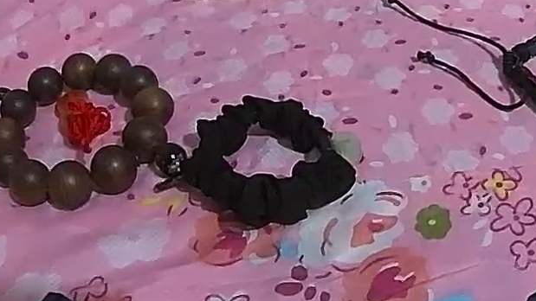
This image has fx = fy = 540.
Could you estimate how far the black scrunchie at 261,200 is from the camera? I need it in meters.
Around 0.192 meters.
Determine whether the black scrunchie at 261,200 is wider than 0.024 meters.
Yes.
